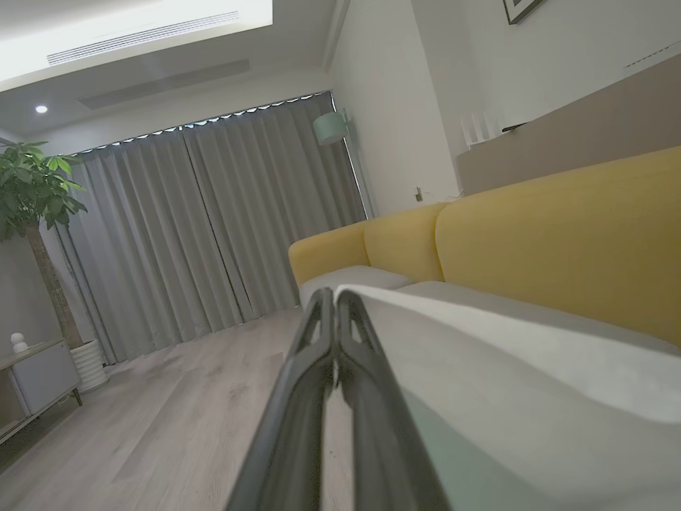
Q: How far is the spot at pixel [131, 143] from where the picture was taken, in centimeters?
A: 326.4cm
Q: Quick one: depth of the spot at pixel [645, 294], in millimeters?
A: 702mm
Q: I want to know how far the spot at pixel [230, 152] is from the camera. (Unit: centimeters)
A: 343.7cm
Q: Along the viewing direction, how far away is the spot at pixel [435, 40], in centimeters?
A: 179.2cm
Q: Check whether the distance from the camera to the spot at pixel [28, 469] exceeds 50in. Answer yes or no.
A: Yes
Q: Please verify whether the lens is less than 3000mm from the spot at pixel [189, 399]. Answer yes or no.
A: Yes
